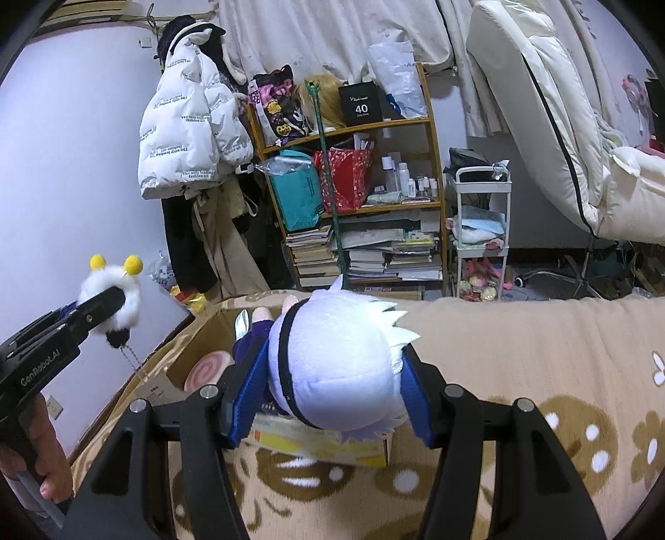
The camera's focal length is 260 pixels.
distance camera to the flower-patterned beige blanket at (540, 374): 24 centimeters
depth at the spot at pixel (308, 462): 24 centimeters
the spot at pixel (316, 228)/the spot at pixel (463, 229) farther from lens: The spot at pixel (316, 228)
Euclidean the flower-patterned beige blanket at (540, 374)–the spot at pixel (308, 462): 32 centimeters
